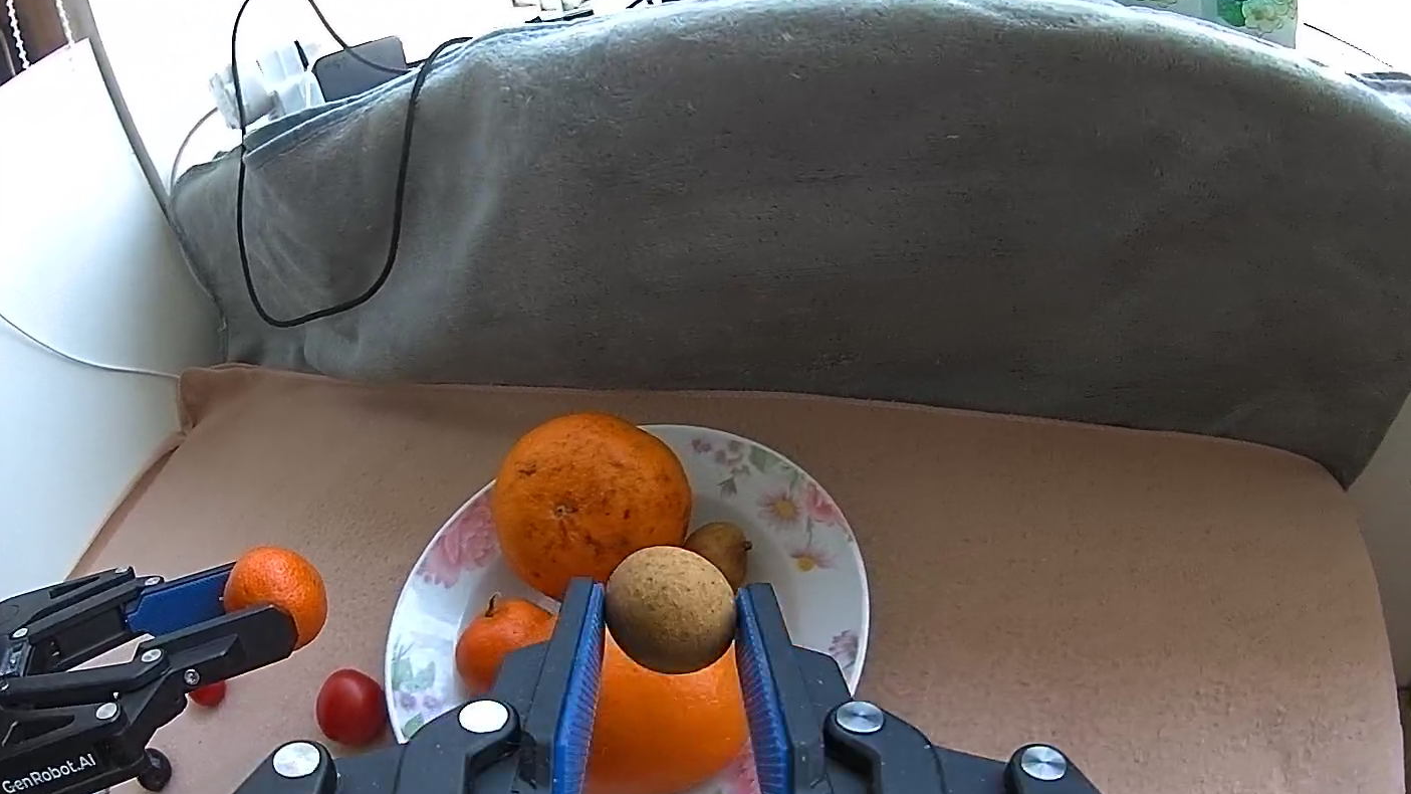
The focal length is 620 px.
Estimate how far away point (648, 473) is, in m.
0.215
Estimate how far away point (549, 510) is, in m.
0.211
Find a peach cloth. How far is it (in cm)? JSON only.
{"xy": [1111, 613], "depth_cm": 18.0}
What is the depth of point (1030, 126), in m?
0.158
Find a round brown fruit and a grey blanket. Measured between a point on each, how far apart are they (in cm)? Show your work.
Round brown fruit: pixel (671, 608), depth ≈ 11.3 cm
Grey blanket: pixel (809, 211), depth ≈ 21.0 cm
Difference across the image ≈ 12.6 cm
Depth difference = 21.0 − 11.3 = 9.7 cm
Distance = √(difference across the image² + depth difference²) = √(12.6² + 9.7²) = 15.9 cm
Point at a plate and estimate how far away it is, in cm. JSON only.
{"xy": [809, 513], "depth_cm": 22.4}
